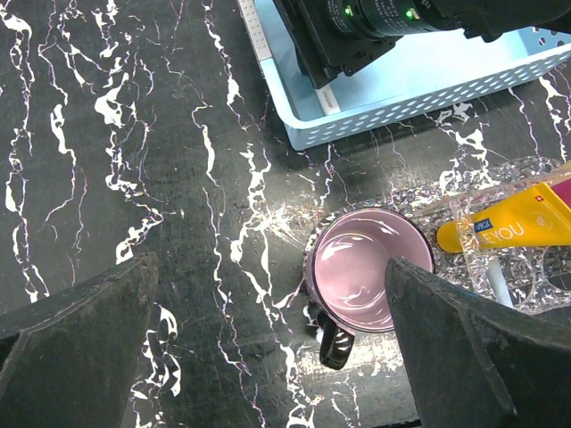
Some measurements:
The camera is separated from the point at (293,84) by 39.0 centimetres.
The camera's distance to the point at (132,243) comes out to 36.2 centimetres.
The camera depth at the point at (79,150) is 37.5 centimetres.
